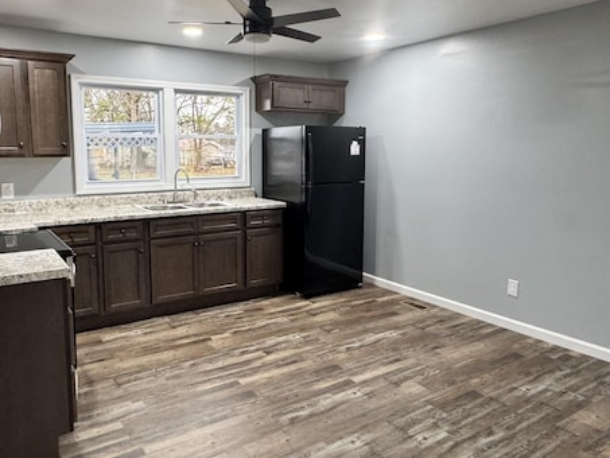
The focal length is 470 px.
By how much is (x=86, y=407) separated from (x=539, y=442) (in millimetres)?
2374

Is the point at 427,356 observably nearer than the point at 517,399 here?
No

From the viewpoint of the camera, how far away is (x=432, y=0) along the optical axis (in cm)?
310

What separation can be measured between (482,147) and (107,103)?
130 inches

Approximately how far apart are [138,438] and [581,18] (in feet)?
12.5

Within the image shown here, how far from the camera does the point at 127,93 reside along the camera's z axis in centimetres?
420

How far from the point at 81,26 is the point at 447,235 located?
356 cm

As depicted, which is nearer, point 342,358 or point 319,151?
point 342,358

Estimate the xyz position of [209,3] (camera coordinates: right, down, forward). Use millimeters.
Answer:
(-641, -1510, 3035)

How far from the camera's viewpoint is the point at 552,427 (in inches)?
103

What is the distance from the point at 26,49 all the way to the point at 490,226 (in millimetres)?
4040

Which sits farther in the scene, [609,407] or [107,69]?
[107,69]

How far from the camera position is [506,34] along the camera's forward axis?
3704 millimetres

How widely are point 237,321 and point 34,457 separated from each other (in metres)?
1.99

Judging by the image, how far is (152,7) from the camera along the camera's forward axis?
309 cm

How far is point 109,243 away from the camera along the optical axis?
11.9 ft

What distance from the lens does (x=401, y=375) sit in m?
3.12

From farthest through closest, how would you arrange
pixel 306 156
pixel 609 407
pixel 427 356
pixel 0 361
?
pixel 306 156
pixel 427 356
pixel 609 407
pixel 0 361

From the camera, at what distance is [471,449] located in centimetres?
241

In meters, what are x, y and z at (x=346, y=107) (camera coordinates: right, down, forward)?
(0.46, -1.36, 5.22)

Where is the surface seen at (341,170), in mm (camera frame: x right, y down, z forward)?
(347, -578, 4617)

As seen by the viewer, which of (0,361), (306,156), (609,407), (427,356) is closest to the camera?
(0,361)

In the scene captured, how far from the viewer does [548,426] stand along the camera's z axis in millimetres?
2629
